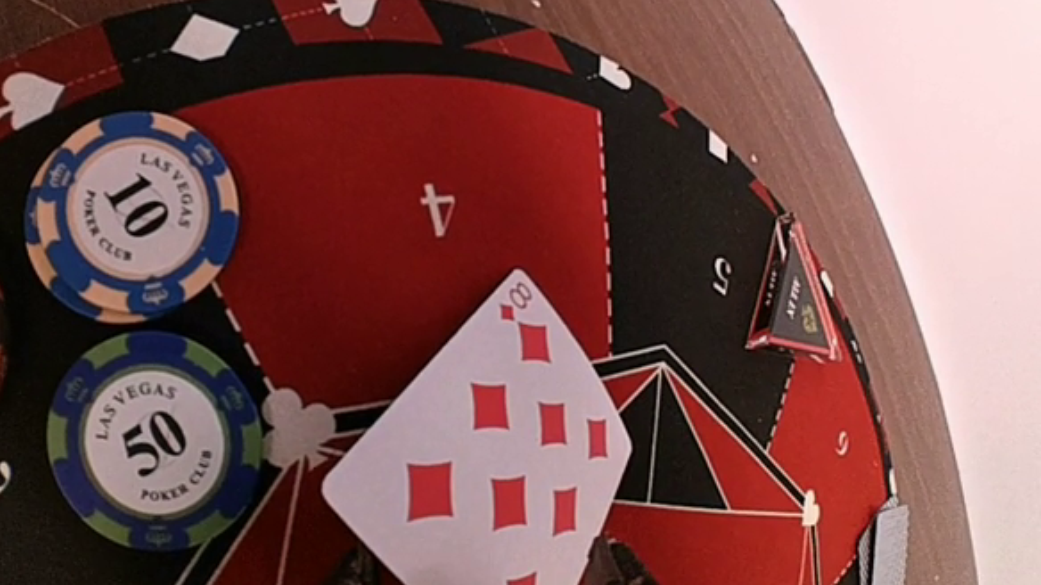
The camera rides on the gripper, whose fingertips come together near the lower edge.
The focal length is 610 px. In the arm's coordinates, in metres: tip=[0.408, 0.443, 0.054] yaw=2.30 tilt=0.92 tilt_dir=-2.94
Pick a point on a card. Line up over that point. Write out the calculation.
Card: at (476, 489)
Going straight down, the gripper lands at: (460, 564)
Gap right in the image ≈ 0.006 m
Gap up in the image ≈ 0.013 m
Image right, in the arm's axes = (cos(yaw), sin(yaw)) = (cos(2.30), sin(2.30)) = (-0.666, 0.746)
Image up, in the arm's axes = (-sin(yaw), cos(yaw)) = (-0.746, -0.666)
Move = gap right · image right + gap up · image up = 0.006 · (-0.666, 0.746) + 0.013 · (-0.746, -0.666) = (-0.014, -0.004) m
New position = tip + move = (0.408, 0.443) + (-0.014, -0.004) = (0.394, 0.439) m
Length of the move = √((-0.014)² + (-0.004)²) = 0.015 m
Already lined up (within 0.02 m)? 0.015 < 0.02, so yes
